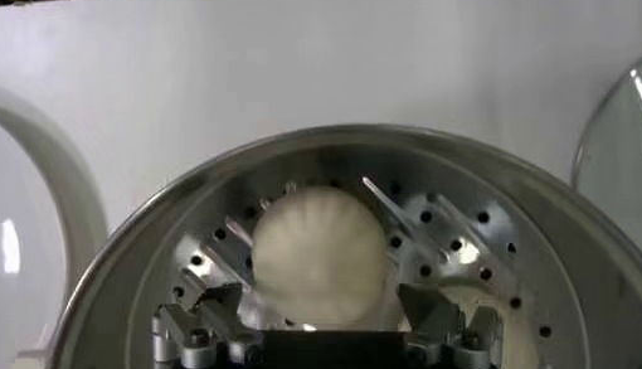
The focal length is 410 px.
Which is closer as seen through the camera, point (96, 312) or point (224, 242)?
point (96, 312)

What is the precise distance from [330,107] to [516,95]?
0.170 metres

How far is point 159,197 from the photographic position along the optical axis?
0.549 feet

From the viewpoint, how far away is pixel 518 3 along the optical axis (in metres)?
0.381

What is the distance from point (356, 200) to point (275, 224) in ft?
0.160

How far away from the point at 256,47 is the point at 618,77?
1.084ft

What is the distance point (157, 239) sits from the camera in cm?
23.0

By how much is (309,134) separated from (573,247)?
0.161m

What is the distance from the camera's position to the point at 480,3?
0.381m

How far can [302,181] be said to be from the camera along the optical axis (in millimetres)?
243

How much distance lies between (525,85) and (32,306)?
1.711ft

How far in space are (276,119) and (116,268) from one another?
9.13 inches

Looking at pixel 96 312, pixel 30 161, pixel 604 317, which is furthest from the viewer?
pixel 30 161

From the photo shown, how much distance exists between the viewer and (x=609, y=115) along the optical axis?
0.384m

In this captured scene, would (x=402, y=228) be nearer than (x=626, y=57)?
Yes

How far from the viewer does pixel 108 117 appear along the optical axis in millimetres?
387

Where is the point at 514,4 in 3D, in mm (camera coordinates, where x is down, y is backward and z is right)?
(-162, -381, 173)

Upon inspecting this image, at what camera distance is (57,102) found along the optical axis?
386mm

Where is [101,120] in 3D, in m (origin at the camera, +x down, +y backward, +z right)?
(-0.062, -0.387, -0.212)

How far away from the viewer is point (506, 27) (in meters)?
0.382

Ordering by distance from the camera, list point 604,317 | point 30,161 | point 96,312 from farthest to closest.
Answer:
1. point 30,161
2. point 604,317
3. point 96,312

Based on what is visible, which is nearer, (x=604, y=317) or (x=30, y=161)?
(x=604, y=317)

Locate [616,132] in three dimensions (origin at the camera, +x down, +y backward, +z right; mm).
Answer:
(-46, -385, 267)
